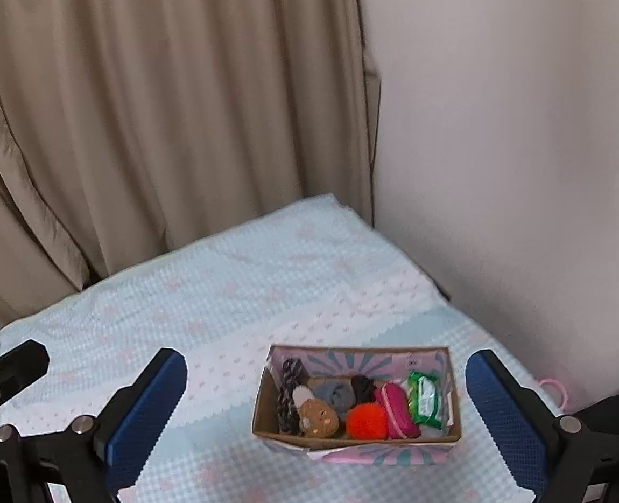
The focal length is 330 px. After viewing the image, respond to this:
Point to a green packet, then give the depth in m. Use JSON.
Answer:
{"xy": [424, 399], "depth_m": 0.482}

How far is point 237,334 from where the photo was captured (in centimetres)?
71.0

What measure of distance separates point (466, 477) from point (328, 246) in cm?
65.2

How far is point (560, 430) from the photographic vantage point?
0.189 ft

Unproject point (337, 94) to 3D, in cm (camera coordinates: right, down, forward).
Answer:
(8.3, -49.3, 95.5)

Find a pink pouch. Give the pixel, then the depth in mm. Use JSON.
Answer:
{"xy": [396, 410], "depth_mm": 459}

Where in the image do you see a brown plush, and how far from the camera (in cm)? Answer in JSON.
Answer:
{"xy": [319, 419], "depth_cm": 44.3}

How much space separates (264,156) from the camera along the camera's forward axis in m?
0.997

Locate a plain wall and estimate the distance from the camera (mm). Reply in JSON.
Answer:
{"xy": [566, 133], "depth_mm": 420}

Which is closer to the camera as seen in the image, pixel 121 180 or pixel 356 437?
pixel 356 437

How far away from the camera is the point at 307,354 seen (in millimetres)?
556

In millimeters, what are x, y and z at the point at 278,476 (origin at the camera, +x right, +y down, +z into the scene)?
(-57, 375, 459)

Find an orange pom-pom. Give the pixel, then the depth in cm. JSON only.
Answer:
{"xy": [367, 421], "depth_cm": 45.9}

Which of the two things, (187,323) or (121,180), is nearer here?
(187,323)

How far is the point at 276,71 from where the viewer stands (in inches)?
32.85

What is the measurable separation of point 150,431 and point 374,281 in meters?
0.723

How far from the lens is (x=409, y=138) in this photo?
0.849 meters

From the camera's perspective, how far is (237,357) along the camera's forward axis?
2.176ft

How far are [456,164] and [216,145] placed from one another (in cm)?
65.3

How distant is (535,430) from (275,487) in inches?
20.79

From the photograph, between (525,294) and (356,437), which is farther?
(525,294)

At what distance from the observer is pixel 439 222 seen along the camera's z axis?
2.824 feet
